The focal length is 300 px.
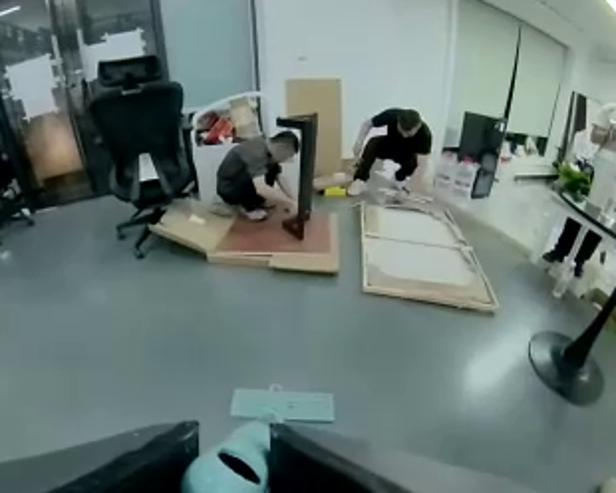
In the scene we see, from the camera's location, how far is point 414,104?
3247mm

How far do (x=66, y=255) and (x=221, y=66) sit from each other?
211.5 cm

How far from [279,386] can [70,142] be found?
107.85 inches

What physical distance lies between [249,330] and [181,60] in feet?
8.053

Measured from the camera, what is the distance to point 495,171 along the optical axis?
149.81 inches

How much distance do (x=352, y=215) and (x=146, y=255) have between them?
58.66 inches

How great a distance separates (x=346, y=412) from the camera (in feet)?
3.160

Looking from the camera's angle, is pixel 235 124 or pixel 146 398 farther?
pixel 235 124

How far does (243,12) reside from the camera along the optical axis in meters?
2.364

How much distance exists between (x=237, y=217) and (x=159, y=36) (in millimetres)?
1751

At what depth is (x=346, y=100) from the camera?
9.520 feet

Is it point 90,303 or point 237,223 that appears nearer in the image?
point 90,303

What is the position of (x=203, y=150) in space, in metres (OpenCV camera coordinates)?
(-0.763, -0.743, 2.135)

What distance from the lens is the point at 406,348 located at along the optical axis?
1227mm

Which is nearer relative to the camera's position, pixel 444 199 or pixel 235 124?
pixel 235 124

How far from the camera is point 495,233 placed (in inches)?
90.30

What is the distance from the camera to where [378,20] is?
2.620 m

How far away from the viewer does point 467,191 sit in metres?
3.636

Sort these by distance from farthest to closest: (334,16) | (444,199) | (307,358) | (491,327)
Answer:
(444,199), (334,16), (491,327), (307,358)

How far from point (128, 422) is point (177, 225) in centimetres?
121.8

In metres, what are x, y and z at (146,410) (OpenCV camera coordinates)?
(-0.558, 0.584, 0.866)

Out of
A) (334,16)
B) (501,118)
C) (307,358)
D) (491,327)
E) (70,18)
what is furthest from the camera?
(501,118)

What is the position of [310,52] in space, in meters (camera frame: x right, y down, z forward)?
(0.083, -1.765, 2.555)
